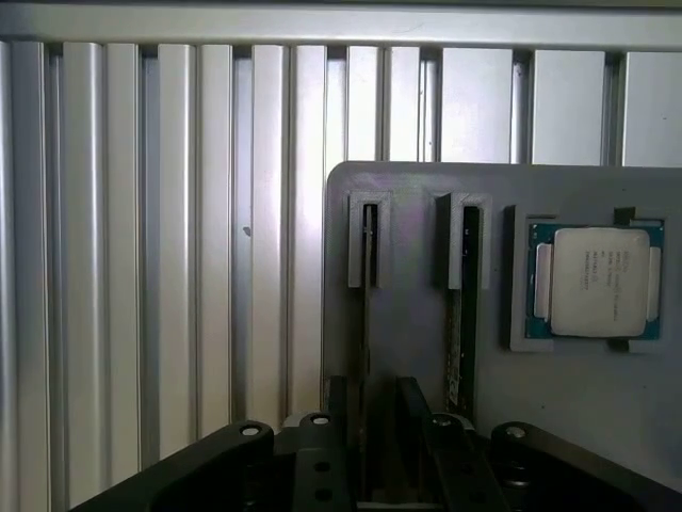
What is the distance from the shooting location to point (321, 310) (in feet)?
0.598

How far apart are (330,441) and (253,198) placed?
0.377 ft

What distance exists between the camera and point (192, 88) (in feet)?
0.593

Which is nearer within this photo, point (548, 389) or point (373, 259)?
point (373, 259)

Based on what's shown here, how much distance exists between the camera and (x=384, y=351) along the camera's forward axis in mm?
175

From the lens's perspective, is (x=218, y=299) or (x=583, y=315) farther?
(x=218, y=299)

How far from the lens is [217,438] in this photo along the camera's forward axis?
0.095 metres

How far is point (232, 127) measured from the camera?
0.596 feet

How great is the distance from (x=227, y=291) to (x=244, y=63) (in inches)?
3.95

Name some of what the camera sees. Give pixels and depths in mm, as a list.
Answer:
- square silver-lidded processor chip [597,280]: 160 mm
- flat grey holder plate [416,181]: 173 mm
- ribbed aluminium table [159,266]: 184 mm
- ram [370,257]: 154 mm

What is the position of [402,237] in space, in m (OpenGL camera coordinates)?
(0.026, 0.010, -0.174)

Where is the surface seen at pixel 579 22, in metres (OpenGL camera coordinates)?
(0.103, 0.102, -0.179)

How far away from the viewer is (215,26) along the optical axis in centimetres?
17.8

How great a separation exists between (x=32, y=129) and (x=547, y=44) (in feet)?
0.739

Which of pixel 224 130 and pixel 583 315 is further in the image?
pixel 224 130

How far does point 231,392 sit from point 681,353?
19.4 centimetres

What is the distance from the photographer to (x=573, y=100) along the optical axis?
179 mm

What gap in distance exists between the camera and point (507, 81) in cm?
17.9
